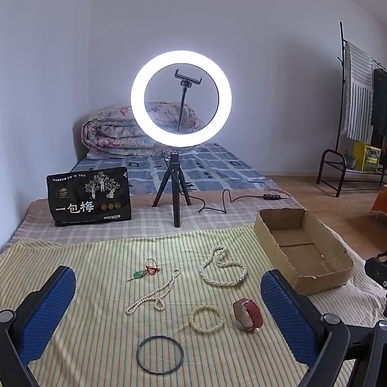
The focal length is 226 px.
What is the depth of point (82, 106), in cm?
137.1
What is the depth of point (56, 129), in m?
0.92
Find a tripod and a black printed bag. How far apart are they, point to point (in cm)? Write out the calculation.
Tripod: at (175, 173), depth ~ 62.4 cm
Black printed bag: at (88, 196), depth ~ 60.2 cm
Difference across the image ~ 25.0 cm
Depth difference = 62.4 - 60.2 = 2.2 cm
Distance = sqrt(difference across the image**2 + depth difference**2) = sqrt(25.0**2 + 2.2**2) = 25.1 cm
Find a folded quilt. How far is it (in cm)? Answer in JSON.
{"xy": [121, 132], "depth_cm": 125.9}
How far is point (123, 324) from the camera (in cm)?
33.3
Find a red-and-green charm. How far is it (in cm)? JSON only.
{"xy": [145, 272], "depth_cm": 45.1}
